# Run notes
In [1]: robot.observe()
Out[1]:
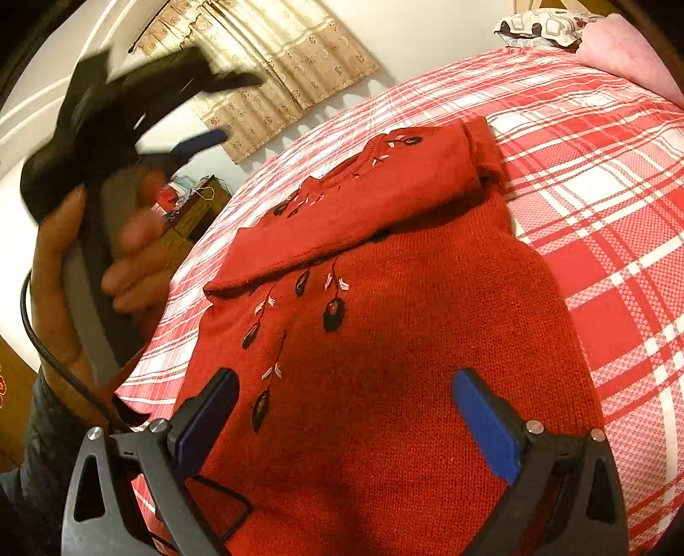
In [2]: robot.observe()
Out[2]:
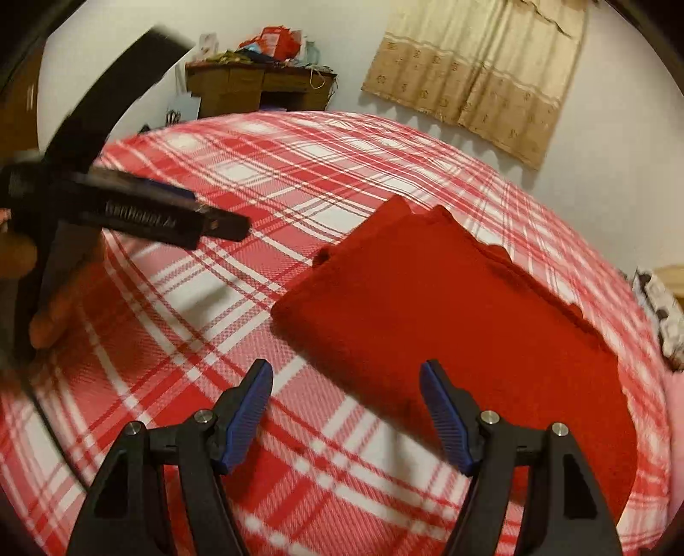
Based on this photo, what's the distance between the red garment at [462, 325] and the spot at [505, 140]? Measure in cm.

Around 185.4 cm

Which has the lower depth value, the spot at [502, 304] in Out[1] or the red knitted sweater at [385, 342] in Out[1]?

The spot at [502, 304] in Out[1]

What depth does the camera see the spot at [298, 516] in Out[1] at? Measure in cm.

Around 9.7 cm

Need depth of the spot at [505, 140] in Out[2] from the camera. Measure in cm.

Around 131.1 cm

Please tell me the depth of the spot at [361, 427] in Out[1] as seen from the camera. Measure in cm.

Around 11.5 cm

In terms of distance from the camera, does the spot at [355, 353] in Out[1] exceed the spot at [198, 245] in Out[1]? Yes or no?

No

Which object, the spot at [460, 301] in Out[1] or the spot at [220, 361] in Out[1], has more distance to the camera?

The spot at [220, 361] in Out[1]

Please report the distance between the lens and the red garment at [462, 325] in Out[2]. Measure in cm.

Around 17.0 cm

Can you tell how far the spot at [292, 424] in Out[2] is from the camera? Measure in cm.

Around 11.3 cm

